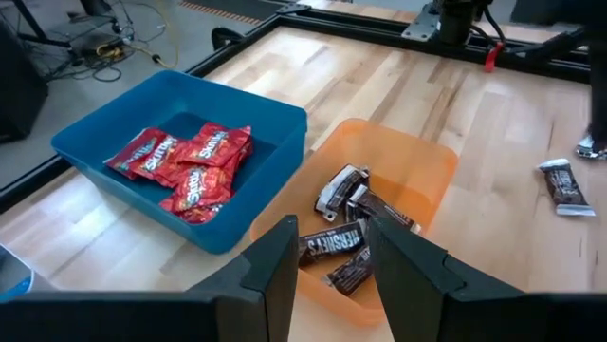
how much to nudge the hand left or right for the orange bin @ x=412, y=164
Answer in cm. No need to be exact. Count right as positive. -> 11
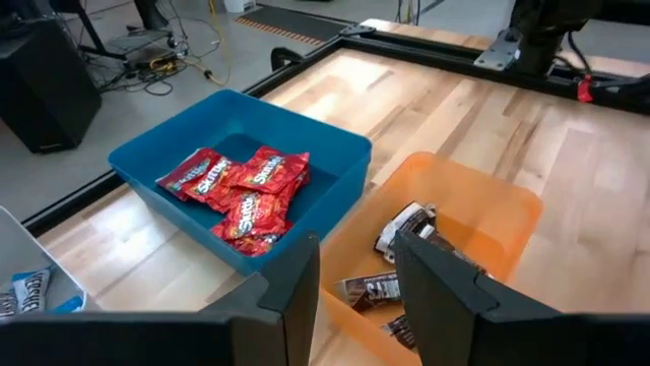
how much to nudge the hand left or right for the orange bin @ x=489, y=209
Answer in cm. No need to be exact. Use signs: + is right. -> 15
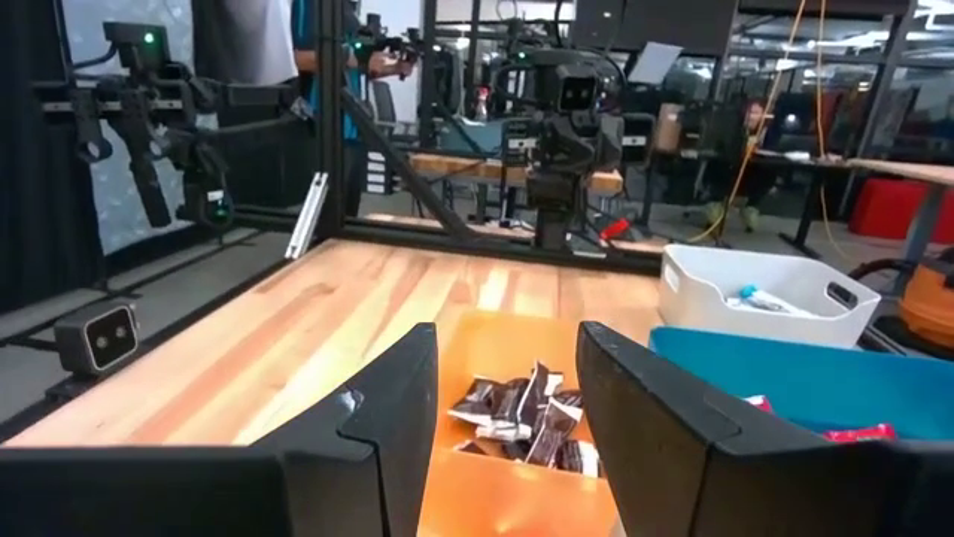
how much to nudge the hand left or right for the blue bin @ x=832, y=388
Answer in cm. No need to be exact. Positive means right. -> 29
